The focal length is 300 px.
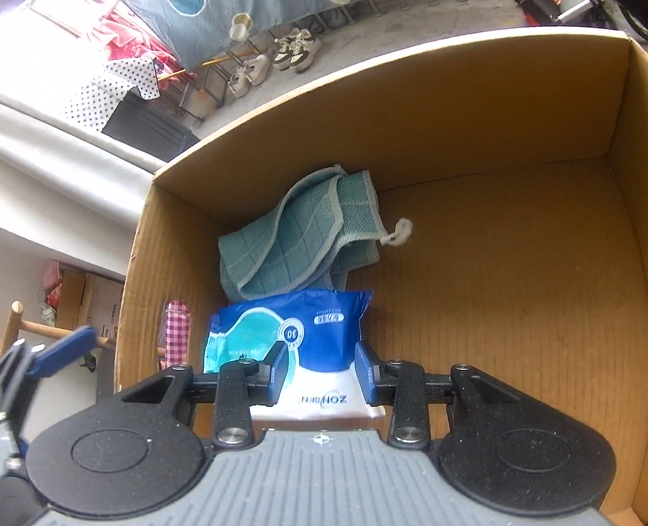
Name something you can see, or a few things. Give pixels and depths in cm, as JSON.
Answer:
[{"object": "pink checked cloth", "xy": [178, 332], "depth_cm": 23.2}, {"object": "blue-and-white tissue pack", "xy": [308, 328], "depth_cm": 18.4}, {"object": "open cardboard box", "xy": [405, 121], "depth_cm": 15.0}, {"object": "folded teal cloth", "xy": [300, 239], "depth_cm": 20.7}]

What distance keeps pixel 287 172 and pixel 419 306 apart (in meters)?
0.128

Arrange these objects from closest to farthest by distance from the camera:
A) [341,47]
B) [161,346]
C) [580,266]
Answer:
[580,266]
[161,346]
[341,47]

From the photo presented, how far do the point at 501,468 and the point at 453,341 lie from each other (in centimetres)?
13.4

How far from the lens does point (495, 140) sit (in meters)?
0.151

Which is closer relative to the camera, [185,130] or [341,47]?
[341,47]

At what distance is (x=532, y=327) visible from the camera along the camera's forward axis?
0.485 ft

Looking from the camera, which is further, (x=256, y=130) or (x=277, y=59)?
(x=277, y=59)

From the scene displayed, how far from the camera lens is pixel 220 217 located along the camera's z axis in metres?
0.266

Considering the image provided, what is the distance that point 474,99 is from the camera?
12.6cm

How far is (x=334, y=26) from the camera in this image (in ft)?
3.634

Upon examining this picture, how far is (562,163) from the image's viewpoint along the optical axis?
0.152 m

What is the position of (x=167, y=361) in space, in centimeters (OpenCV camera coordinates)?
(-12.6, 7.0, 21.8)

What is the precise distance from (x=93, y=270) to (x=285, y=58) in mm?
1255

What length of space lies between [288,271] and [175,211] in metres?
0.118

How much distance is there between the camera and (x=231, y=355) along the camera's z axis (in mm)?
192

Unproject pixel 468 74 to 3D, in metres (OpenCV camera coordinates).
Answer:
(0.073, -0.100, 0.112)

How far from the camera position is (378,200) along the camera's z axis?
0.222 metres
